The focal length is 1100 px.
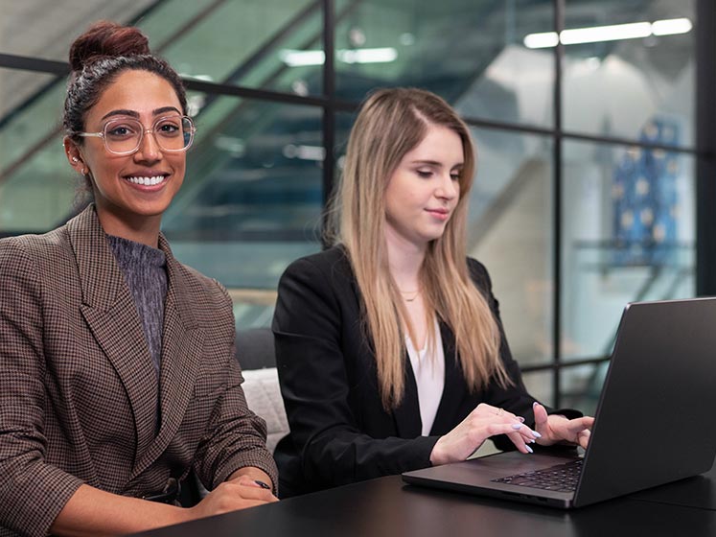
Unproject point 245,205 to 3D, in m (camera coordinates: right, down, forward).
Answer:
(-0.39, -0.22, 3.79)

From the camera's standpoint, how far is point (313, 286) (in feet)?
6.89

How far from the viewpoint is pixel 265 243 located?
372 centimetres

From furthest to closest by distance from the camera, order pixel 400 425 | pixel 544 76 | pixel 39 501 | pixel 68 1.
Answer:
pixel 544 76, pixel 68 1, pixel 400 425, pixel 39 501

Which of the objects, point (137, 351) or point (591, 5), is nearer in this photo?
point (137, 351)

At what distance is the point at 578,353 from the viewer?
4910mm

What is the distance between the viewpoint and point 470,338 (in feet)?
7.19

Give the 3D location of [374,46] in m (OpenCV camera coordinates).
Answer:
(0.06, -0.79, 3.96)

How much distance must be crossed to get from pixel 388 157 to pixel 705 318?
949mm

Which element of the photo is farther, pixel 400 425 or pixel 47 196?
pixel 47 196

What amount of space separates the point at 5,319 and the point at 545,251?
344 centimetres

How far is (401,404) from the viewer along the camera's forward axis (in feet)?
6.85

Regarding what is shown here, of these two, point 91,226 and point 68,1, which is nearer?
point 91,226

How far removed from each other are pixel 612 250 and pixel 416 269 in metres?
3.08

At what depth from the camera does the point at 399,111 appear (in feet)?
7.23

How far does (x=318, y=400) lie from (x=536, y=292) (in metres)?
2.79

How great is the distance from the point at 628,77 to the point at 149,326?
152 inches

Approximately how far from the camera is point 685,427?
1.42 m

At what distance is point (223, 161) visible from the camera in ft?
12.3

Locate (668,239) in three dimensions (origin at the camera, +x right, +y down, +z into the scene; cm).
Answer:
(151, -14, 548)

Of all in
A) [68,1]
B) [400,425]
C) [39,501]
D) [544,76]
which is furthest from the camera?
[544,76]

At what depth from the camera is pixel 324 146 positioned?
10.9 feet

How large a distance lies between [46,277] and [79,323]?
0.08 metres
